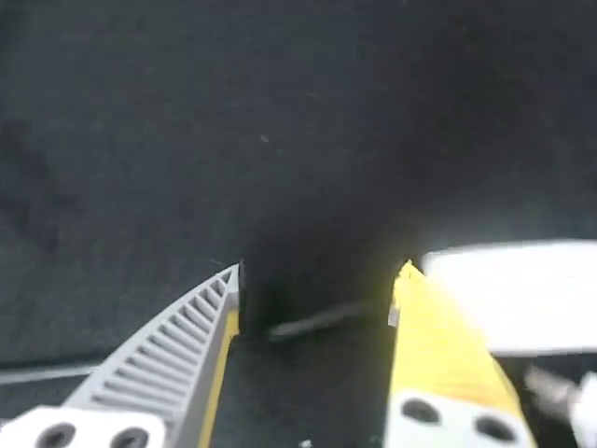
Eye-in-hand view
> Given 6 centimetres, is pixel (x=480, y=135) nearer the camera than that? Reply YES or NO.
NO
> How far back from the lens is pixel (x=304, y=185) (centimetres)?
~14.2 centimetres
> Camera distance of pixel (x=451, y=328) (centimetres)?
~9.5 centimetres
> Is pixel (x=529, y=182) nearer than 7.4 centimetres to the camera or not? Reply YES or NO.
NO
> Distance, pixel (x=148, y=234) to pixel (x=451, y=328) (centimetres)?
~9.4 centimetres
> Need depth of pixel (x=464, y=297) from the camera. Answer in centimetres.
~12.7 centimetres
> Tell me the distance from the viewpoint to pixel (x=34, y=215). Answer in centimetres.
~13.7 centimetres
